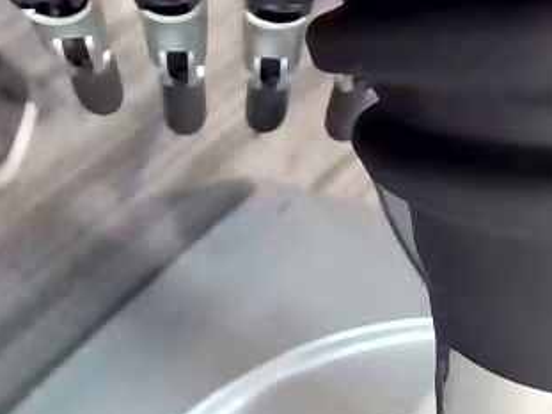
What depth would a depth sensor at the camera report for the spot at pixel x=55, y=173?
468 mm
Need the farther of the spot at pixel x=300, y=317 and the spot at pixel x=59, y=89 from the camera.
the spot at pixel x=59, y=89
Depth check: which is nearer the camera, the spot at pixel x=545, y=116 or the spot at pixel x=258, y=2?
the spot at pixel x=545, y=116
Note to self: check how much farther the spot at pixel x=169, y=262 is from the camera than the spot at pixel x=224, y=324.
146 mm
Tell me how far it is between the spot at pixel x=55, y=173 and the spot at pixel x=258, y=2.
383 mm
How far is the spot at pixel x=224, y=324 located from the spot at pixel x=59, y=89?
249 mm
